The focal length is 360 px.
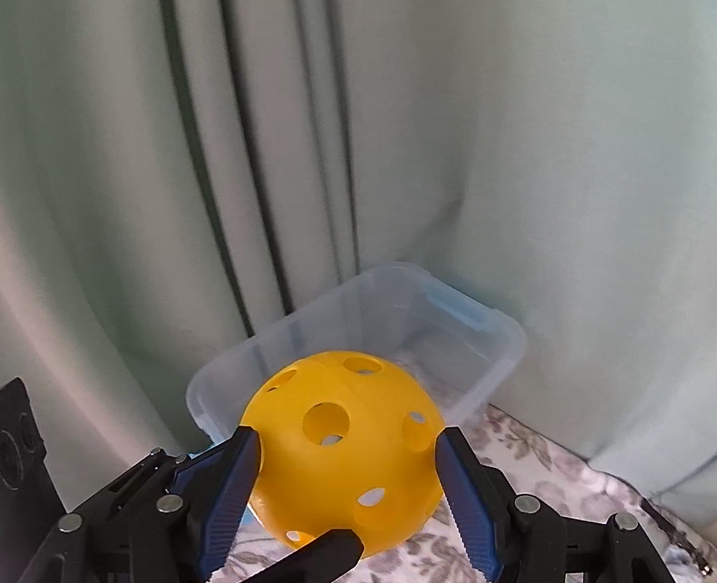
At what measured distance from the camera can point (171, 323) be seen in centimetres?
35.9

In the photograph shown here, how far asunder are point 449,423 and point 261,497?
0.197 m

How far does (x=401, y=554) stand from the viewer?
307 millimetres

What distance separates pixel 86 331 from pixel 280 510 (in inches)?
10.24

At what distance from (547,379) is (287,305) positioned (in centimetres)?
32.8

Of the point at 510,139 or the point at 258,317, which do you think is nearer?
the point at 510,139

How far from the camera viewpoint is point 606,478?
324mm

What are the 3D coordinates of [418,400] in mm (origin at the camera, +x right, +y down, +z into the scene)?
(22, 39, 124)

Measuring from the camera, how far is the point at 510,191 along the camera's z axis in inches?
11.09

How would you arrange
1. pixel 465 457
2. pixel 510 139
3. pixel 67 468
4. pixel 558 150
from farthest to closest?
1. pixel 67 468
2. pixel 510 139
3. pixel 558 150
4. pixel 465 457

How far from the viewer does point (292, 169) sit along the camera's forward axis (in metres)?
0.339

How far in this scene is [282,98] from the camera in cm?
29.5

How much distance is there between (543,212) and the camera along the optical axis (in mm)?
264

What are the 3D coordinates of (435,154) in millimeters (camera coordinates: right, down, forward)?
(76, -135, 331)

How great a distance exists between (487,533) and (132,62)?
0.348 meters

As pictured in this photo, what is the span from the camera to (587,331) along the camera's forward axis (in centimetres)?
28.5

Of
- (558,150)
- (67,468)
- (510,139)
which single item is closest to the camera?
(558,150)

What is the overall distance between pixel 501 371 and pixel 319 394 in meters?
0.242

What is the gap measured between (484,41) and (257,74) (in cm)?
19.6

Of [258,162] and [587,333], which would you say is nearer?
[587,333]

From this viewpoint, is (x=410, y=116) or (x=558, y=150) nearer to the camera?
(x=558, y=150)

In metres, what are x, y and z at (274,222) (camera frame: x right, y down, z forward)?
(-0.091, -0.077, 0.382)

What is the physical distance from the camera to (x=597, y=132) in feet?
0.628
